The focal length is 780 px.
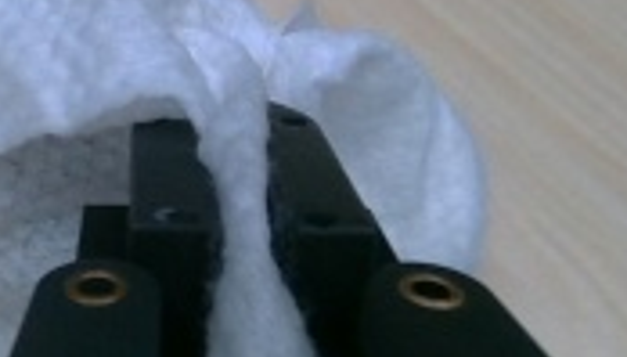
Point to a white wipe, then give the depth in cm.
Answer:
[99,81], 9.6 cm

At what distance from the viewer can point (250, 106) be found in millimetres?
98

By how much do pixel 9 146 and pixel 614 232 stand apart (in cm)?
14.0

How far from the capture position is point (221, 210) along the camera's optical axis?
0.09 metres

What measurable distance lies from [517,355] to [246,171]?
0.121 feet

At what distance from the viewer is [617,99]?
0.696 feet

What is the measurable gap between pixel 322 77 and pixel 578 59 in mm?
126

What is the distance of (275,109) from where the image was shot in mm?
107

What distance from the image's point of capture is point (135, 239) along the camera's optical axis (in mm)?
74

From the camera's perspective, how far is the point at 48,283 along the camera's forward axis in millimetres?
68

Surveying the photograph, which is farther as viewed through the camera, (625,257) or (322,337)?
(625,257)

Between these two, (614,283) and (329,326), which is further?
(614,283)

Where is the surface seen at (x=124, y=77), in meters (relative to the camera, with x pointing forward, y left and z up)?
(0.096, 0.024, 0.013)

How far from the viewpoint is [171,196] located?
3.15 inches

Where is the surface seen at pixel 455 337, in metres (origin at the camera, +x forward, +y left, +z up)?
(0.069, -0.011, -0.013)

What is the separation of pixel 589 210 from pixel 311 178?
0.12 metres

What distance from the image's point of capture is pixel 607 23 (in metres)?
0.23
